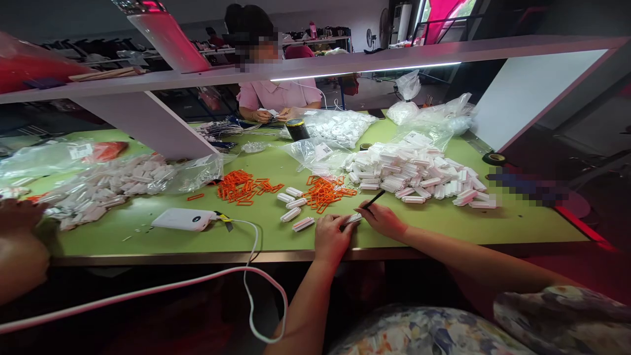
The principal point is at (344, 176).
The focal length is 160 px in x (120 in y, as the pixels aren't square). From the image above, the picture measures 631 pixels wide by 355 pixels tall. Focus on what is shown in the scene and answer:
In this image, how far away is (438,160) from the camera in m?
0.510

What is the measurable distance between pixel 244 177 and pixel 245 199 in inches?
4.61

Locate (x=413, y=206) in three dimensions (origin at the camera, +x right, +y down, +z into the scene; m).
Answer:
(0.186, 0.105, 0.430)

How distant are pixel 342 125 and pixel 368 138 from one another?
131 millimetres

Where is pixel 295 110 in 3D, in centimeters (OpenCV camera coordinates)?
(-23.5, -42.9, 78.3)

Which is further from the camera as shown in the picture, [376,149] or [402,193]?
[376,149]

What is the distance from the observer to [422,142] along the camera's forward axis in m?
0.621

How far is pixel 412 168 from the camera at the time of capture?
459 mm

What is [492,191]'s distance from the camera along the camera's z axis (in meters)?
0.452

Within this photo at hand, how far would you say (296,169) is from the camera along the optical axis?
22.66 inches

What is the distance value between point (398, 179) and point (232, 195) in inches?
20.43

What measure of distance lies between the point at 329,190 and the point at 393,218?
0.214 metres

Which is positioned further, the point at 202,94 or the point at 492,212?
the point at 202,94

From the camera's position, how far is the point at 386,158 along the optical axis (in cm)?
46.7

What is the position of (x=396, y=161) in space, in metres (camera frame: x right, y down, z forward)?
(0.157, -0.058, 0.476)

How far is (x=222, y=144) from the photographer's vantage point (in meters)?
0.745

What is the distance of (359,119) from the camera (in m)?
0.695

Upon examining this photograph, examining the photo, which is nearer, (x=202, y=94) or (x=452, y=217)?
(x=452, y=217)

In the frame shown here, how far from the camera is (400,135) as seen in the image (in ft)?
2.178

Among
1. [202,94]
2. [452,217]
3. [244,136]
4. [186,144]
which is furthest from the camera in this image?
[202,94]

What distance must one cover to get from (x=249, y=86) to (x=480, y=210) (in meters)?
1.321

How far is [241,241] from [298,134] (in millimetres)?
452

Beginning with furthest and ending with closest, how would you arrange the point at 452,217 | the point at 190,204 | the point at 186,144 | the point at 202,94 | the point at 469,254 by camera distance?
the point at 202,94, the point at 186,144, the point at 190,204, the point at 452,217, the point at 469,254
